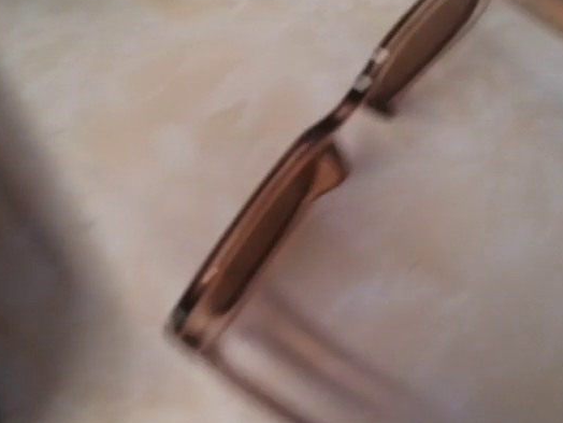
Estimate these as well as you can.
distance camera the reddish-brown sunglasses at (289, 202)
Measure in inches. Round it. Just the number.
6
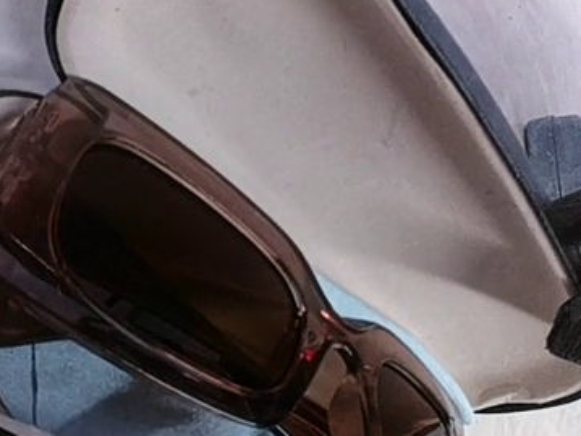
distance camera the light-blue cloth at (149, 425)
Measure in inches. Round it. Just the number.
3
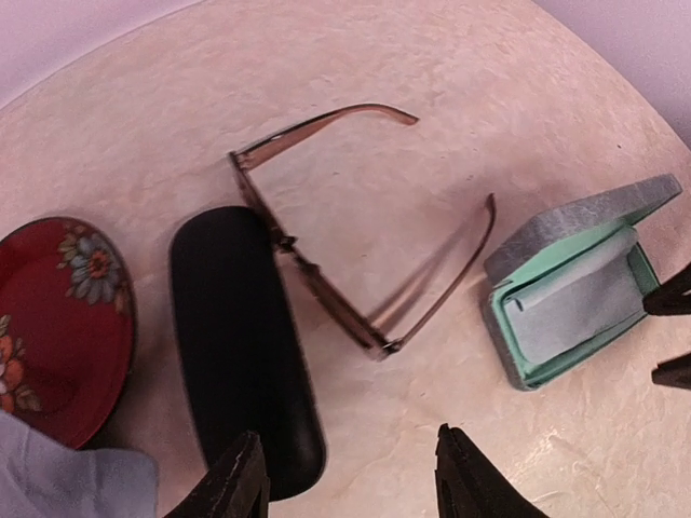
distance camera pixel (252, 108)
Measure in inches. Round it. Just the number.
11
